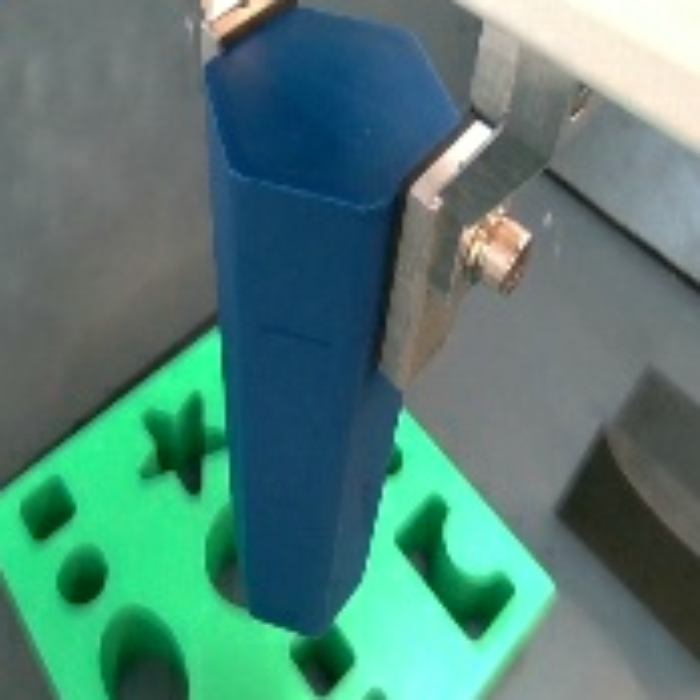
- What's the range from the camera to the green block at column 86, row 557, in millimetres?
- 332 millimetres
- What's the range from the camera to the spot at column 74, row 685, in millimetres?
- 291 millimetres
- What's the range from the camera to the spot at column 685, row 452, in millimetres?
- 453 millimetres
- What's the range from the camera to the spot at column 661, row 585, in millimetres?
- 396 millimetres
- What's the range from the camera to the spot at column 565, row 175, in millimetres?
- 621 millimetres
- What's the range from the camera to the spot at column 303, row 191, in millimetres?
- 116 millimetres
